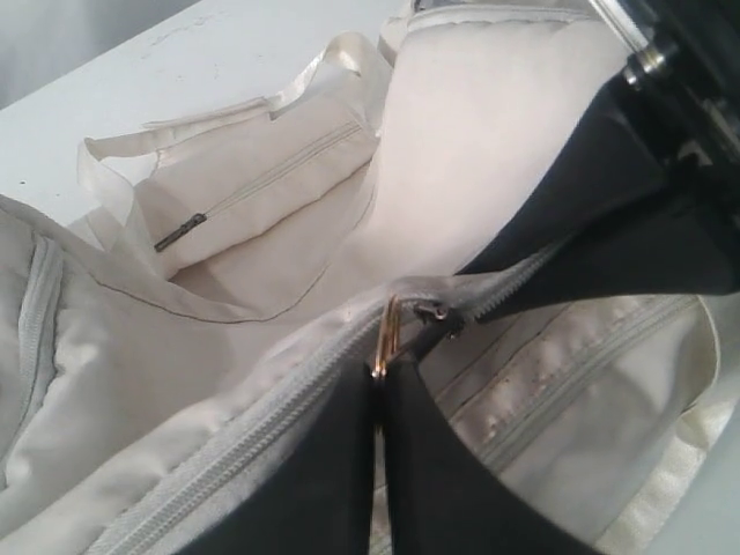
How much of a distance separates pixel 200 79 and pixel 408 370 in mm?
528

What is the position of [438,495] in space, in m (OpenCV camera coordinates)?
(0.009, 0.030, 0.071)

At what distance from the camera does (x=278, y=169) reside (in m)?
0.407

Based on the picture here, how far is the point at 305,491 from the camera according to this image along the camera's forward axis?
0.236 feet

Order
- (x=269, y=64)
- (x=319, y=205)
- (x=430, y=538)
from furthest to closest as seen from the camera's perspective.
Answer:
(x=269, y=64) → (x=319, y=205) → (x=430, y=538)

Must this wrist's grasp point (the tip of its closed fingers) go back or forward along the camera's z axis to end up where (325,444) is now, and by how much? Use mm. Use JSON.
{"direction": "back", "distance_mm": 36}

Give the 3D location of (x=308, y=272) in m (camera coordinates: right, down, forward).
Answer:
(-0.040, 0.013, 0.375)

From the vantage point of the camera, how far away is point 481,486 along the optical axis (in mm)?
73

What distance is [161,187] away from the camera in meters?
0.392

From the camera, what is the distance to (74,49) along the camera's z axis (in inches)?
25.23

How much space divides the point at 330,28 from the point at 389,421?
56.3cm

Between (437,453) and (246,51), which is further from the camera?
(246,51)

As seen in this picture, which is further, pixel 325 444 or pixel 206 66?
pixel 206 66

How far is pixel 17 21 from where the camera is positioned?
587 mm

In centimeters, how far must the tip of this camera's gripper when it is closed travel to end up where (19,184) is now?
51.0

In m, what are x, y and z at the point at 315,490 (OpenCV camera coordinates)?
(-0.007, 0.030, 0.072)

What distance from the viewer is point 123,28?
661mm

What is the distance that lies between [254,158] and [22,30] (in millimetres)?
372

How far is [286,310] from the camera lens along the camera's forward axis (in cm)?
35.4

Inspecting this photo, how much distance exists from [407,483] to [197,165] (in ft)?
1.193

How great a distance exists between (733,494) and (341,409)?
276mm

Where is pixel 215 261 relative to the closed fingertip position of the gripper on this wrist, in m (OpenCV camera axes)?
(-0.107, -0.025, 0.272)

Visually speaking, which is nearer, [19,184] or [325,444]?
[325,444]

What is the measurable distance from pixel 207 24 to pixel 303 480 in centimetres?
64.5

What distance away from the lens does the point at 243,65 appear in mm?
572

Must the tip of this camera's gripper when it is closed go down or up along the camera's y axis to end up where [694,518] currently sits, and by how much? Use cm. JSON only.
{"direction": "down", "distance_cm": 9.6}

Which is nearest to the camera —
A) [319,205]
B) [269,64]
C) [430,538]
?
[430,538]
